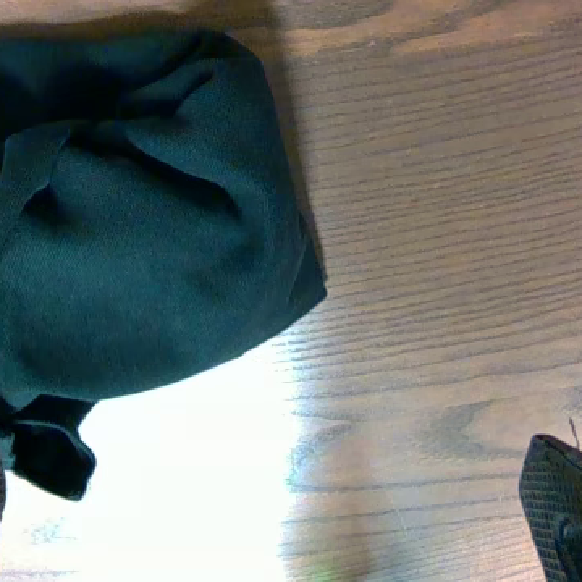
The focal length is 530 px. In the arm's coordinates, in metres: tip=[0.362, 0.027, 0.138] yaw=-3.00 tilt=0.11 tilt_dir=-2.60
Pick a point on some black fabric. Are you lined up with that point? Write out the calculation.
Black fabric: pixel (28, 241)
Spot straight below the gripper: (231, 285)
Gap right in the picture ≈ -0.063 m
Gap up in the picture ≈ 0.021 m
Picture right, in the arm's axes = (cos(yaw), sin(yaw)) = (cos(-3.00), sin(-3.00)) = (-0.990, -0.141)
Picture up, in the arm's axes = (-sin(yaw), cos(yaw)) = (0.141, -0.990)
Move = gap right * picture right + gap up * picture up = -0.063 * (-0.990, -0.141) + 0.021 * (0.141, -0.990) = (0.065, -0.012) m
New position = tip + move = (0.362, 0.027) + (0.065, -0.012) = (0.427, 0.015) m
Distance to move = sqrt(0.065^2 + (-0.012)^2) = 0.066 m
Lined up (within 0.02 m)? 0.066 >= 0.02, so no
